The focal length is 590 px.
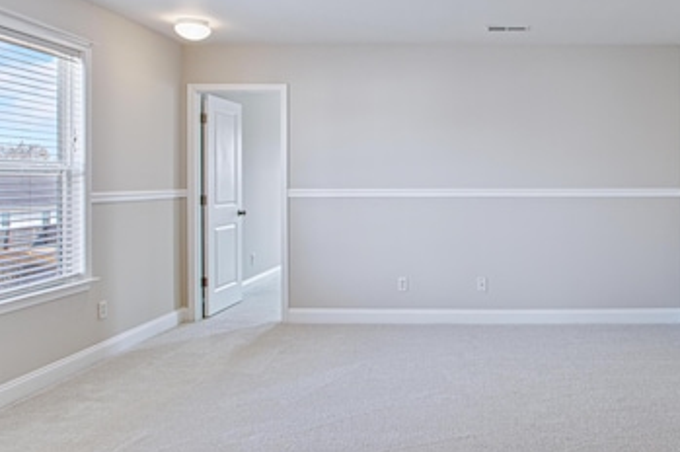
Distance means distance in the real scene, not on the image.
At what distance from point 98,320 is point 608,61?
458 cm

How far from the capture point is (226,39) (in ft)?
17.4

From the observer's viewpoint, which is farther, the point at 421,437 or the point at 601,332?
the point at 601,332

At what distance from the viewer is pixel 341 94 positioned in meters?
5.33

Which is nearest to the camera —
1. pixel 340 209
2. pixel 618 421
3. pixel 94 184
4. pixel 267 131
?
pixel 618 421

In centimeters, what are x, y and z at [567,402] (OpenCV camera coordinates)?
(132, 102, 331)

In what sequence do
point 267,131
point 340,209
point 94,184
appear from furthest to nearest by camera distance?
1. point 267,131
2. point 340,209
3. point 94,184

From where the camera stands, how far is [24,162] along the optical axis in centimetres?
394

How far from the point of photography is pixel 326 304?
5.47 meters

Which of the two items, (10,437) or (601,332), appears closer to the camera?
(10,437)

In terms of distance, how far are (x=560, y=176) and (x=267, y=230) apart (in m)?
4.16

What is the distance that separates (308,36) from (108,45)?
1.50m

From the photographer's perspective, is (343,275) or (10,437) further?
(343,275)

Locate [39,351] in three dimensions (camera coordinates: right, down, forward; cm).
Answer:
(-180, 76, 407)

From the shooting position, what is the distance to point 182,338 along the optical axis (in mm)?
5188

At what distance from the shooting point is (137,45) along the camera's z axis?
4.93 meters

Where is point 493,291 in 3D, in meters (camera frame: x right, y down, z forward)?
(1.39, 0.58, 5.19)

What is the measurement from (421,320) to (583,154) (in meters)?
2.06

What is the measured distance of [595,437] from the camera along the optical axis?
112 inches

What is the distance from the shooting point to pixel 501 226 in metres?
5.14

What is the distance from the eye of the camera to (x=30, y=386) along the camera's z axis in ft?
13.0

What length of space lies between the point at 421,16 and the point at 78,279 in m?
3.03

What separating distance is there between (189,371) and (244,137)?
368cm
